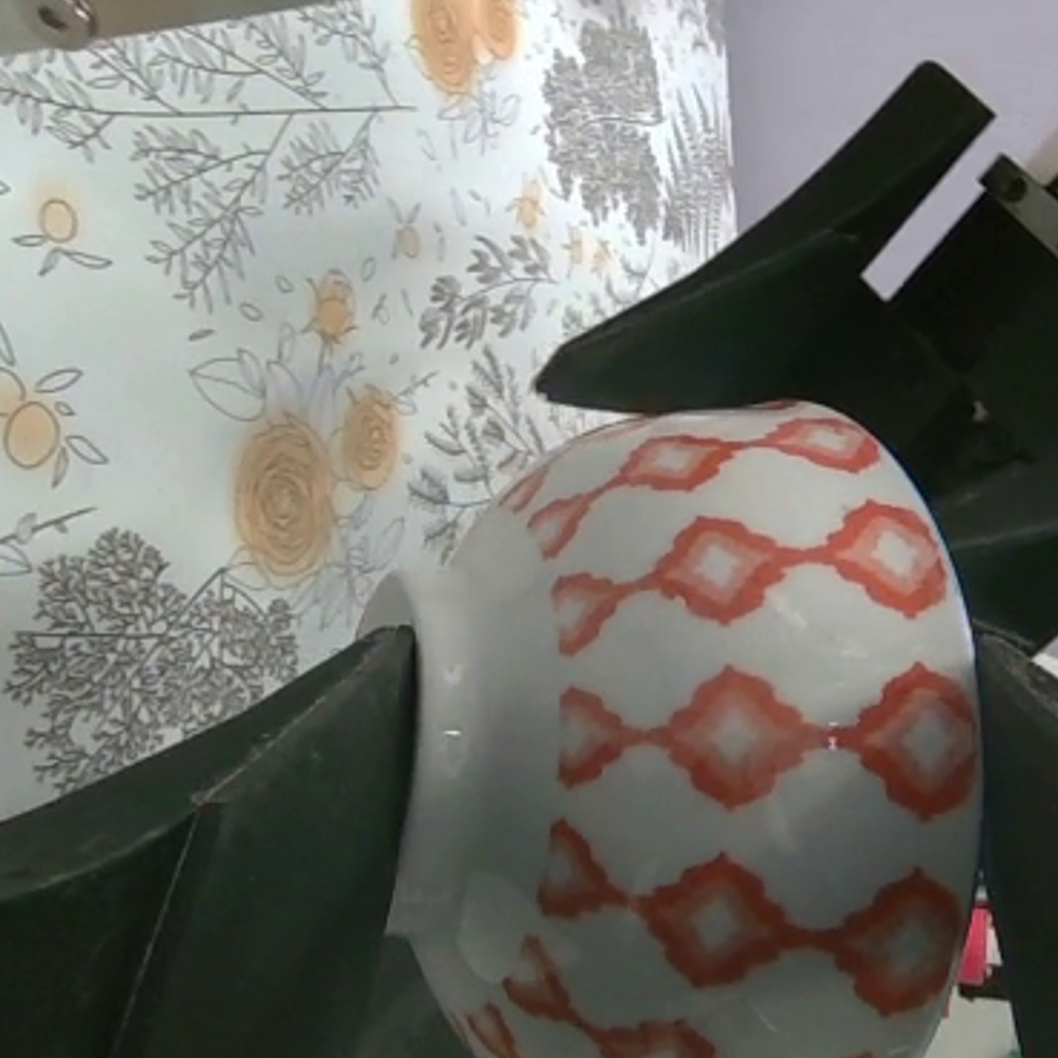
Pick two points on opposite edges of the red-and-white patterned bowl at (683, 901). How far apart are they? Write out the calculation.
Actual size ≈ 6.8 cm
Edges: (415, 769), (976, 802)
Size in pixels = √((976 − 415)² + (802 − 769)²) = 562 px
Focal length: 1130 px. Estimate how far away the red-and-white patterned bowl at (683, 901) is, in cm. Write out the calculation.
Depth = focal length × actual size ÷ size in pixels = 1130 × 6.8 ÷ 562 = 13.7 cm
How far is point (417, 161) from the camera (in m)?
0.343
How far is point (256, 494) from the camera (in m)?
0.271
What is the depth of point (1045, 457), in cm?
22.9
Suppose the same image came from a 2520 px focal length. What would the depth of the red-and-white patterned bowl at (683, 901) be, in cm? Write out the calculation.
Depth = focal length × actual size ÷ size in pixels = 2520 × 6.8 ÷ 562 = 30.5 cm
